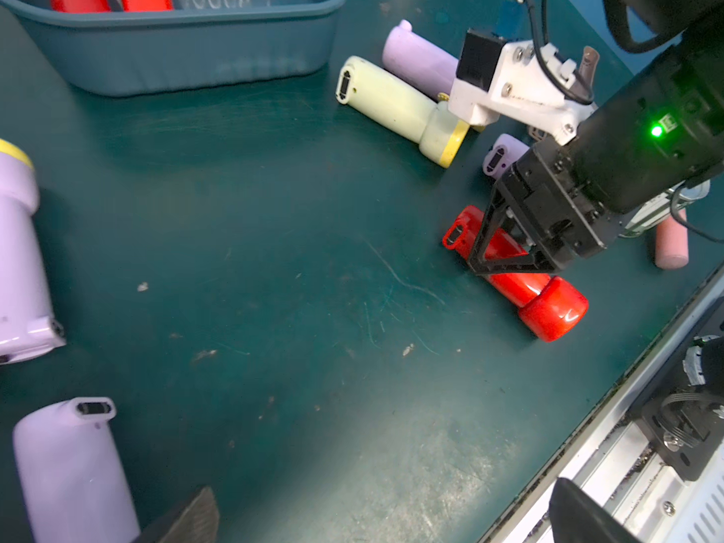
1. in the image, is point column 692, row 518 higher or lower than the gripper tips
lower
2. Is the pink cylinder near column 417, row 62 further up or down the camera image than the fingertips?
up
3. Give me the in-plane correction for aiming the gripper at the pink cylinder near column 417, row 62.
3.4 centimetres to the right / 12.1 centimetres up
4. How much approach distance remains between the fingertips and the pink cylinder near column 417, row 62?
30.4 centimetres
